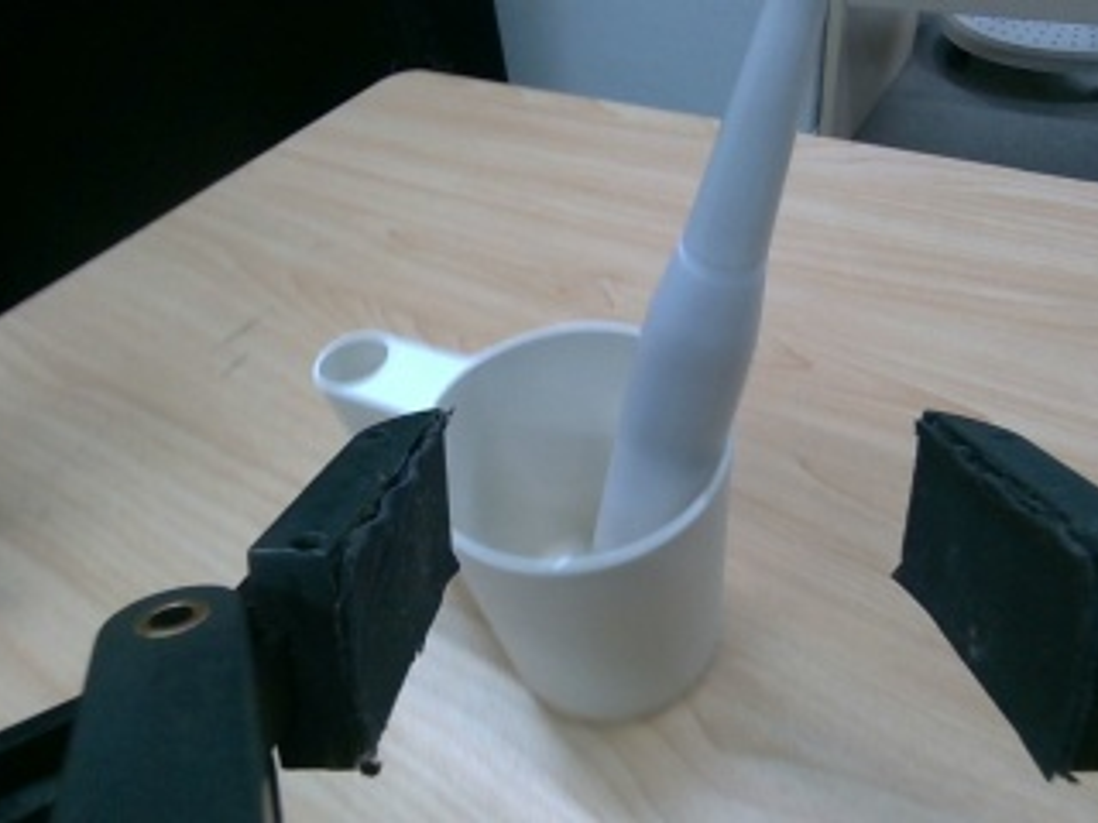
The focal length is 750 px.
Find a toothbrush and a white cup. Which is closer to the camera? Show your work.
Toothbrush: at (701, 324), depth ≈ 13.8 cm
White cup: at (605, 618), depth ≈ 16.8 cm
Depths: 13.8 < 16.8
Closer to the camera: toothbrush
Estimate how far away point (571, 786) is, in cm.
21.3
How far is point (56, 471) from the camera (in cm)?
32.4
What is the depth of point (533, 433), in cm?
21.7
